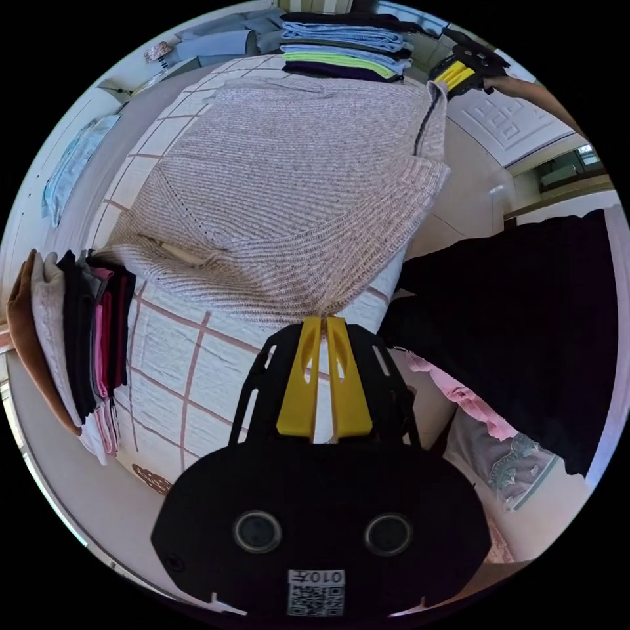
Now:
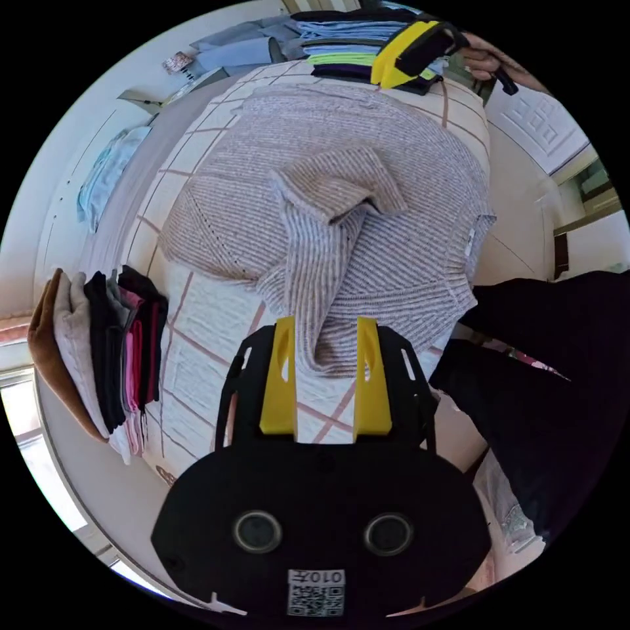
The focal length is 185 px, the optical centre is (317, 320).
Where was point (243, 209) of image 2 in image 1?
[211, 183]
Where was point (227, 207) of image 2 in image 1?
[197, 183]
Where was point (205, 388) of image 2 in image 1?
[173, 356]
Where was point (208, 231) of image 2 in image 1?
[178, 204]
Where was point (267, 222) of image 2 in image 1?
[232, 192]
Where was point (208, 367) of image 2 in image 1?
[176, 332]
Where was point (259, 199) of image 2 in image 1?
[226, 175]
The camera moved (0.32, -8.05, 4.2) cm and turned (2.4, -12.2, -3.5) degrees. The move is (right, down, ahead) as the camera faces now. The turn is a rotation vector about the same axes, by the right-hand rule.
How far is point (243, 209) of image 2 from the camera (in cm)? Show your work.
In image 1: (211, 183)
Lens distortion: too large to triangulate
Estimated depth ≈ 32.3 cm
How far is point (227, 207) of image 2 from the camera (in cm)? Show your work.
In image 1: (197, 183)
Lens distortion: too large to triangulate
Estimated depth ≈ 32.9 cm
